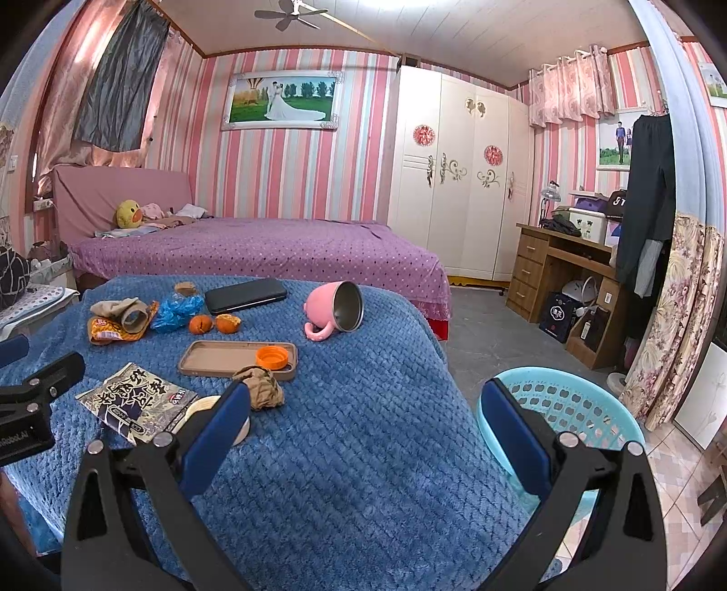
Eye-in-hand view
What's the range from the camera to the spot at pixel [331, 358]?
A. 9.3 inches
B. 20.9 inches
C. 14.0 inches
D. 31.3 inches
C
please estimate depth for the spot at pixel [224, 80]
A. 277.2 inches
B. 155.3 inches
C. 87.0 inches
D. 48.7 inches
C
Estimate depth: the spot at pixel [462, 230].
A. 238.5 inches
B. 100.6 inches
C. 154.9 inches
B
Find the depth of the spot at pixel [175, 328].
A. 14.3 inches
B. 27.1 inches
A
